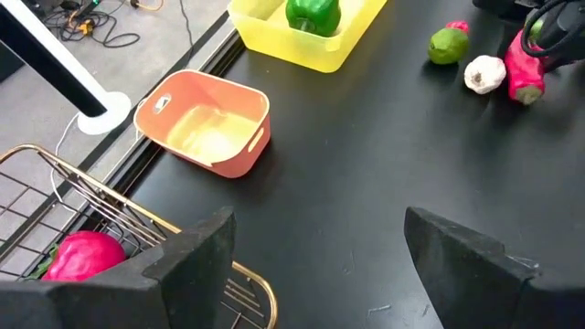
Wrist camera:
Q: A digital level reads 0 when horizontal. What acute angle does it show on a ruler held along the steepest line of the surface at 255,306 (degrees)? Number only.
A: 0
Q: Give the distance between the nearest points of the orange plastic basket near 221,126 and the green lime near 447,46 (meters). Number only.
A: 0.229
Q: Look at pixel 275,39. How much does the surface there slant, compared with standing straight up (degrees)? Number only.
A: 6
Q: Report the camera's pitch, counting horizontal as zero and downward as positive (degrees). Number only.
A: 59
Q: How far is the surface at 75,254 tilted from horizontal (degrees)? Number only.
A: 19
